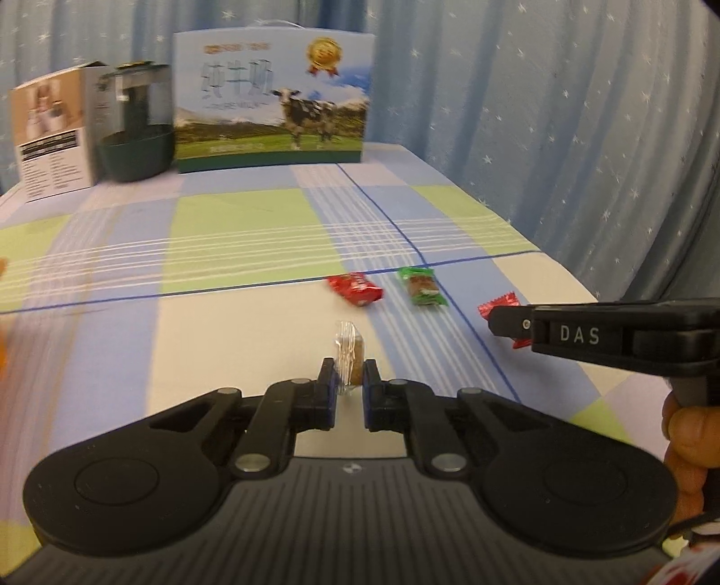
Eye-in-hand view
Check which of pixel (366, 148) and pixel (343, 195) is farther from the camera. pixel (366, 148)
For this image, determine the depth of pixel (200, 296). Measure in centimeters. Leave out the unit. 22.7
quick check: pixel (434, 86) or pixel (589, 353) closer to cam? pixel (589, 353)
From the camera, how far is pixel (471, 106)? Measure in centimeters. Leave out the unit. 60.9
